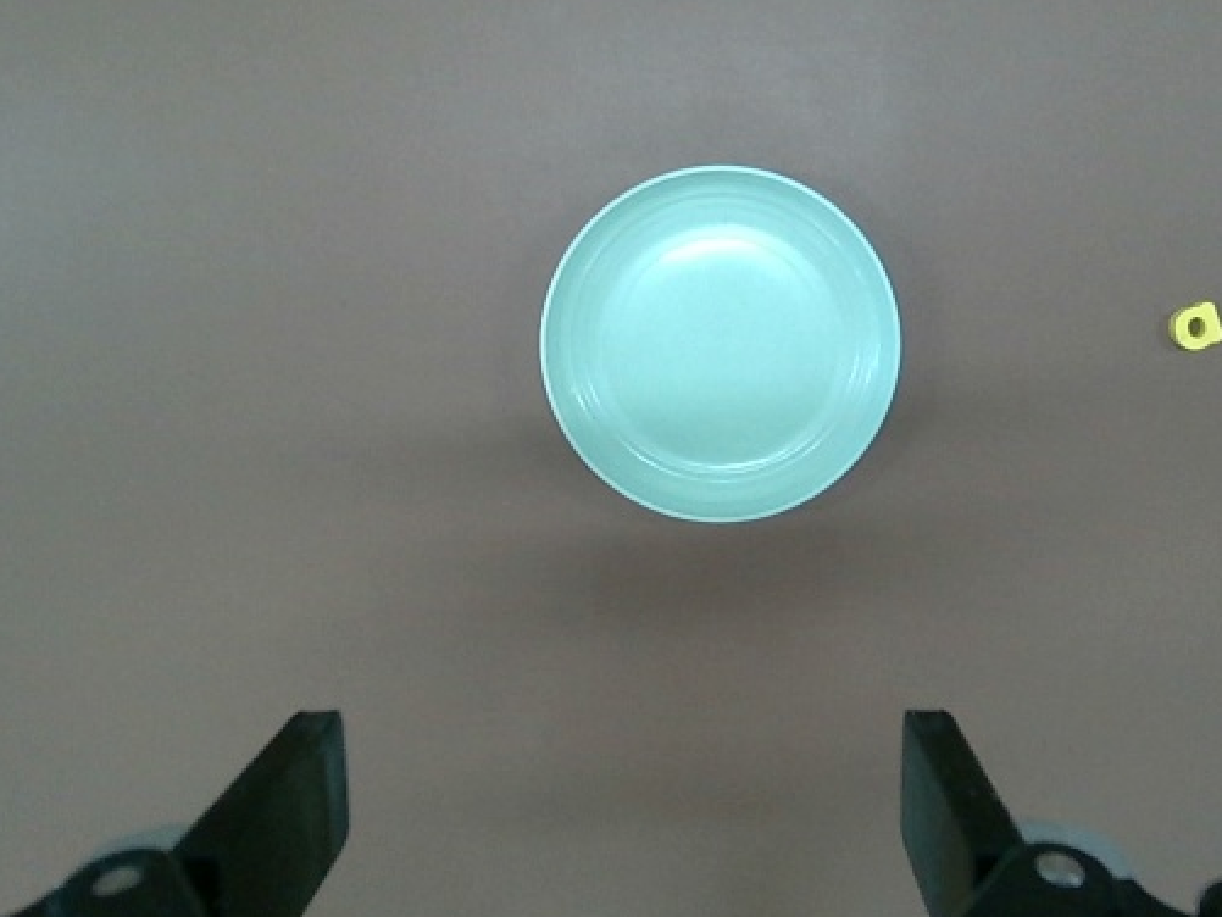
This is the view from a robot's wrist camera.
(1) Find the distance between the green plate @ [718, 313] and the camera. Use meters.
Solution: 0.533
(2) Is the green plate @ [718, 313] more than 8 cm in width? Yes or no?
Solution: Yes.
